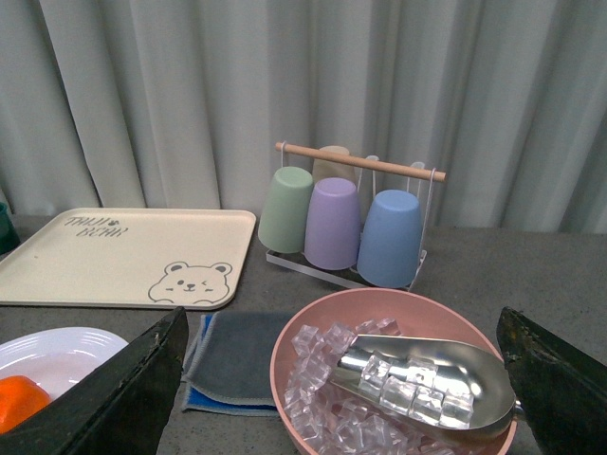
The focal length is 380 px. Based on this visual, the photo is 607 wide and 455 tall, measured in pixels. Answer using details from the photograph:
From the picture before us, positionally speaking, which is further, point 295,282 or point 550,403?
point 295,282

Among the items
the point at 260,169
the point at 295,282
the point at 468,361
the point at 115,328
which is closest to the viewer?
the point at 468,361

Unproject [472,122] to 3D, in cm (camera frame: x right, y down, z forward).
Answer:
(29.5, -19.1, 65.6)

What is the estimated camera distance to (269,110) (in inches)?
24.35

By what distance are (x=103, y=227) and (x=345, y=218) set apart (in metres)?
0.482

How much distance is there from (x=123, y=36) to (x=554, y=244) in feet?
2.635

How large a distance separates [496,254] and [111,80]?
70.3 centimetres

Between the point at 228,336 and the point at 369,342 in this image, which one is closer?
the point at 369,342

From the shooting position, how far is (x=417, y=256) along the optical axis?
18.61 inches

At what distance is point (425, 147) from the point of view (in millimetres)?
648

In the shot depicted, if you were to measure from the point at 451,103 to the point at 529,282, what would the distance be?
313mm

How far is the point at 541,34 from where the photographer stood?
1.794ft

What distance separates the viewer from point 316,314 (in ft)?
1.254

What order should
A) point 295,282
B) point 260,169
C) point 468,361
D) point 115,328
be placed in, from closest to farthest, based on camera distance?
point 468,361 → point 115,328 → point 295,282 → point 260,169

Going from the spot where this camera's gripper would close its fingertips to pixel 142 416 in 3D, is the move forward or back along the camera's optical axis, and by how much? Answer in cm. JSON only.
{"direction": "back", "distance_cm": 2.3}

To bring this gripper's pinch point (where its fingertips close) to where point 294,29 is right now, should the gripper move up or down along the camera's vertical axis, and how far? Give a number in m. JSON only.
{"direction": "up", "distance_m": 0.328}

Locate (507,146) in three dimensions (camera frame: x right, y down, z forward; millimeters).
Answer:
(346, -146, 637)

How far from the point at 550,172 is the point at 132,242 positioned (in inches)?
29.57

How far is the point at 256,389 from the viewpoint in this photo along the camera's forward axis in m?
0.392

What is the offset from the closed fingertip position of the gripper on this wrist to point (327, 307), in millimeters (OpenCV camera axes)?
(17, 55, 289)

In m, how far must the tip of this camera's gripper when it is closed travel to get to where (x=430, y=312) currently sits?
0.313

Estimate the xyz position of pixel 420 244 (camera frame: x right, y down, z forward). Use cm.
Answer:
(14.4, 1.5, 46.7)

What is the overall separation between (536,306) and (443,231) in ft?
0.720

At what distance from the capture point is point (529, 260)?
624 mm

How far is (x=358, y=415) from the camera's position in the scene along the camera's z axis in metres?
0.321

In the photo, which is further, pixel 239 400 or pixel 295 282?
pixel 295 282

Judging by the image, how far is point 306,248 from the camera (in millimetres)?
523
